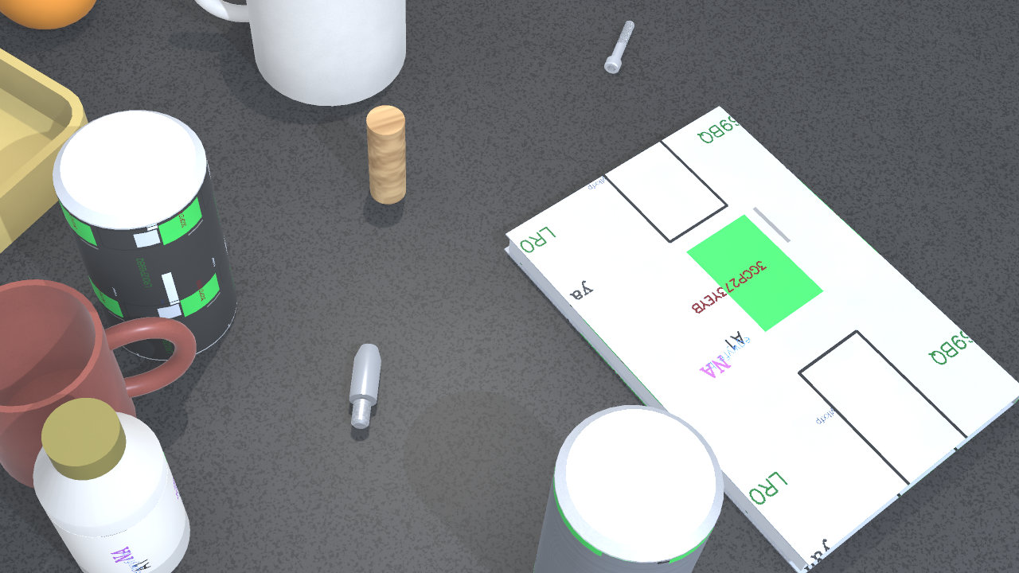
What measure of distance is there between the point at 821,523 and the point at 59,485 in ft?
1.118

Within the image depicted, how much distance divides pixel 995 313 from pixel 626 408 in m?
0.284

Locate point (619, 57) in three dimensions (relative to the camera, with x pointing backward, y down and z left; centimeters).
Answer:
(-77.1, -13.7, -6.6)

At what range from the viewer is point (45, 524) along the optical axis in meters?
0.598

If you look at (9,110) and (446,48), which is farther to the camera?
(446,48)

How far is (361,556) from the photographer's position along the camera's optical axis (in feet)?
1.963

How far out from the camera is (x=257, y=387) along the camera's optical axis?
64.3cm

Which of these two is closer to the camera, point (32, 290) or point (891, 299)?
point (32, 290)

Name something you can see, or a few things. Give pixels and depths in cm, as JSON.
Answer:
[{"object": "cylinder", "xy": [386, 153], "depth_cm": 67.2}]

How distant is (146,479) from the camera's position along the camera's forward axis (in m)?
0.526

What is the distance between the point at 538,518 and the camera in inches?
24.16

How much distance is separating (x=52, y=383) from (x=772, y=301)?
0.367 metres

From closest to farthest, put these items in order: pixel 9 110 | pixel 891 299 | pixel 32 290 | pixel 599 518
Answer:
pixel 599 518 < pixel 32 290 < pixel 891 299 < pixel 9 110

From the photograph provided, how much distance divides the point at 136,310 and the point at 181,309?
0.068 ft

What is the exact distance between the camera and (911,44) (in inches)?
31.49

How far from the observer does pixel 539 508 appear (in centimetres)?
61.6

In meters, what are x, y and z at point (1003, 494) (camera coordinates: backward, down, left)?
(-0.635, 0.103, -0.244)

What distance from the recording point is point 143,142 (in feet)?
1.867
